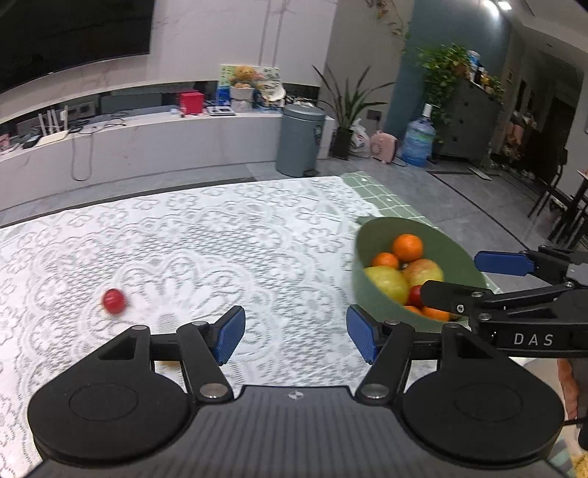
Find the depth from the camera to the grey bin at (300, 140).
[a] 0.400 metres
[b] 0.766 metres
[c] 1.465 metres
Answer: [c]
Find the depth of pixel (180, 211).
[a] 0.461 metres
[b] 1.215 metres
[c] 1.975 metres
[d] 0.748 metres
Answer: [a]
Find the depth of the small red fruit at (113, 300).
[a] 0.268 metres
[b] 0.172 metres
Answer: [a]
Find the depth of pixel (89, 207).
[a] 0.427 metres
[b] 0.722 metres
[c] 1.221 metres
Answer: [a]
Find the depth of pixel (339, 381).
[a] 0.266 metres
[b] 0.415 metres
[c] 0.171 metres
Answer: [a]
